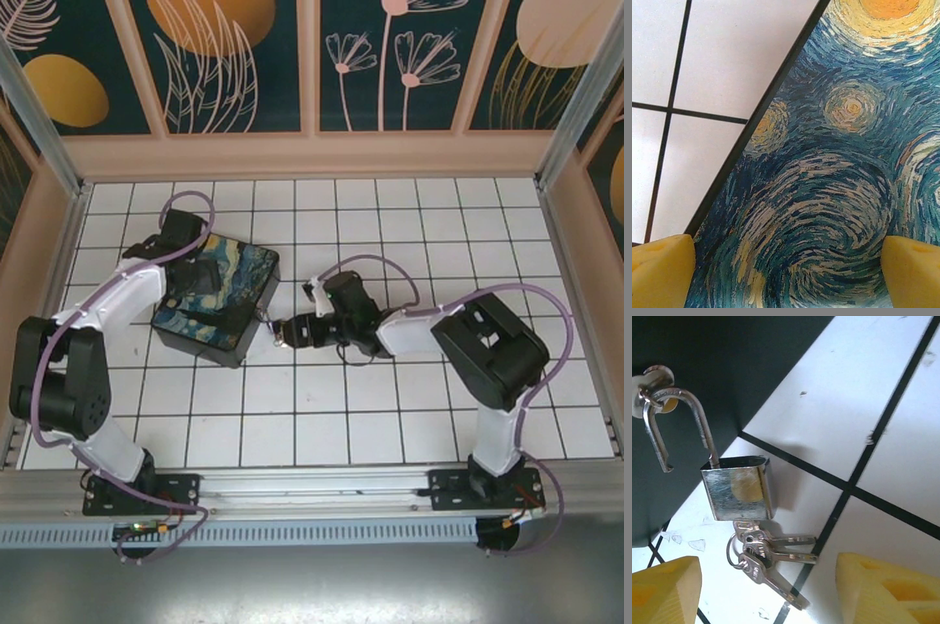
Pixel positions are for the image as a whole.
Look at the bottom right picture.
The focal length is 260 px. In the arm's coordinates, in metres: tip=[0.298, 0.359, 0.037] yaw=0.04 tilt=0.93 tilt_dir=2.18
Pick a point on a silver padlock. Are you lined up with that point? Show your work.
Silver padlock: at (737, 488)
Spot straight below the gripper: (797, 564)
Gap right in the picture ≈ -0.013 m
Gap up in the picture ≈ 0.032 m
Picture right, in the arm's axes = (cos(yaw), sin(yaw)) = (cos(0.04), sin(0.04)) = (0.999, 0.040)
Picture up, in the arm's axes = (-sin(yaw), cos(yaw)) = (-0.040, 0.999)
Move = gap right × picture right + gap up × picture up = -0.013 × (0.999, 0.040) + 0.032 × (-0.040, 0.999) = (-0.014, 0.031) m
Goal = tip + move = (0.298, 0.359) + (-0.014, 0.031) = (0.284, 0.390) m
Length of the move = √((-0.014)² + 0.031²) = 0.034 m
Lined up (within 0.02 m)? 0.034 ≥ 0.02, so no
